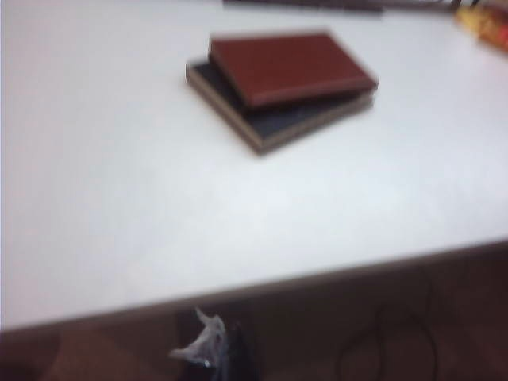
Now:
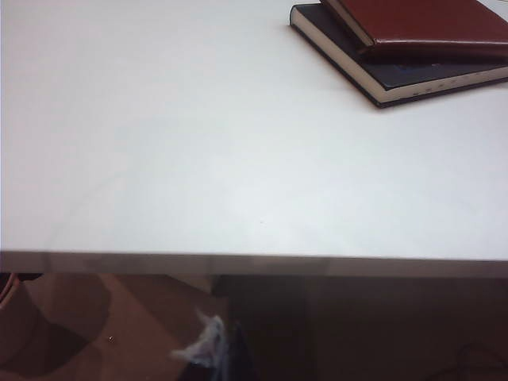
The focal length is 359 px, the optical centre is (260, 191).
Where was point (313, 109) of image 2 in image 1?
[211, 161]
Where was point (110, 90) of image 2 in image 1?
[44, 176]
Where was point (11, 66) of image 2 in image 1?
out of view
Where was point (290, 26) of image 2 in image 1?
[188, 80]
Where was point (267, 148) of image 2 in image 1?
[178, 204]
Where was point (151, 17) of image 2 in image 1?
[64, 92]
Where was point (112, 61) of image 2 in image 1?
[39, 146]
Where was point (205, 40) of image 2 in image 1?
[116, 108]
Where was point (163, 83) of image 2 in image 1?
[86, 160]
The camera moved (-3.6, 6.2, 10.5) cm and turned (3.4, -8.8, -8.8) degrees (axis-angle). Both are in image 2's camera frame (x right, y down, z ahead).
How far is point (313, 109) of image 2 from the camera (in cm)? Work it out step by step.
In image 1: (211, 161)
Lens distortion: small
Corrected for the turn = (211, 161) rotated by (-3.4, 8.8, 8.8) degrees = (270, 180)
Shift in y = 180 - 109 = 71 px
Pixels from centre = 180 - 191 = -11 px
Depth = (focal length * move down - pixels from centre * move ahead) / shift = (359 * 6.2 - (-11) * 10.5) / 71 = (2225.8 - (-115.5)) / 71 = 2341.3 / 71 = 33.0 cm
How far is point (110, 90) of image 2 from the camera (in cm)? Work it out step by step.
In image 1: (44, 176)
Lens distortion: small
Corrected for the turn = (44, 176) rotated by (-3.4, 8.8, 8.8) degrees = (116, 171)
Shift in y = 171 - 90 = 81 px
Pixels from centre = 171 - 191 = -20 px
Depth = (focal length * move down - pixels from centre * move ahead) / shift = (359 * 6.2 - (-20) * 10.5) / 81 = (2225.8 - (-210)) / 81 = 2435.8 / 81 = 30.1 cm
